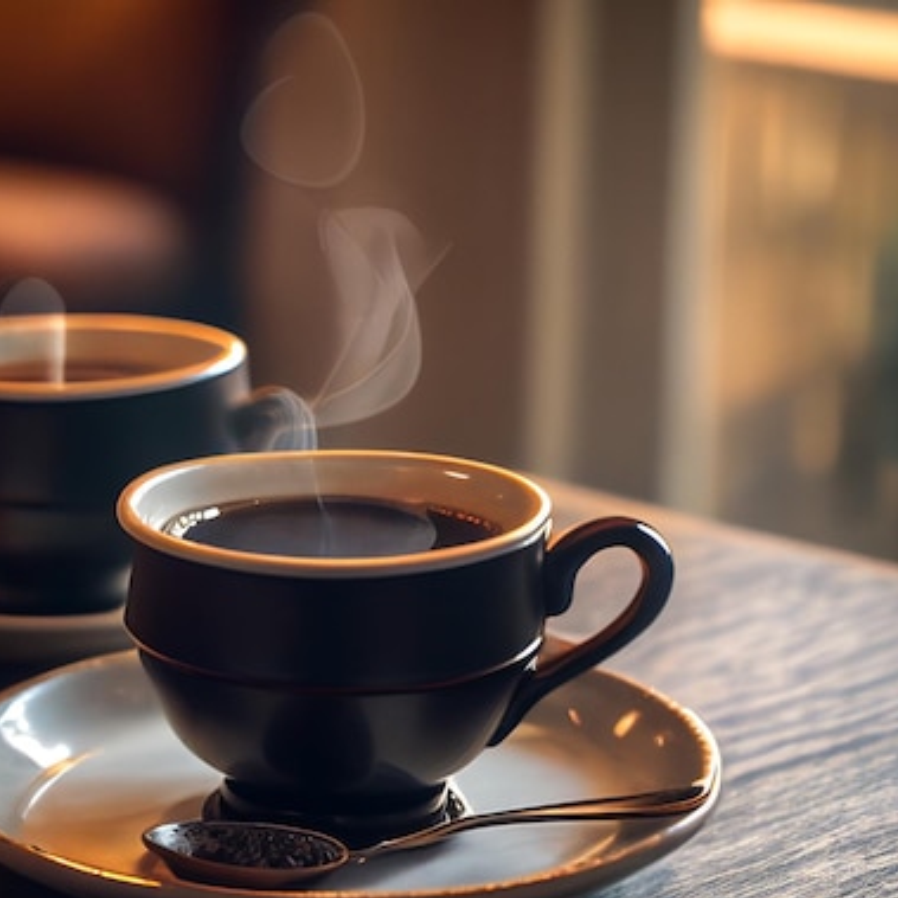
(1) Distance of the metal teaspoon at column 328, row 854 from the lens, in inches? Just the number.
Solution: 22.1
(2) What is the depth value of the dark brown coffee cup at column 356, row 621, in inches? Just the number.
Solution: 22.0
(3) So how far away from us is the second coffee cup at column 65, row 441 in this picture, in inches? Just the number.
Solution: 27.3
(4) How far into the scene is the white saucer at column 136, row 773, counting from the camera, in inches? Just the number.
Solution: 24.6
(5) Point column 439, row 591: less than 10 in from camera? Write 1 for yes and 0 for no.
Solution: 0
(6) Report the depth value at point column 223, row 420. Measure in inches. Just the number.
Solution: 28.4
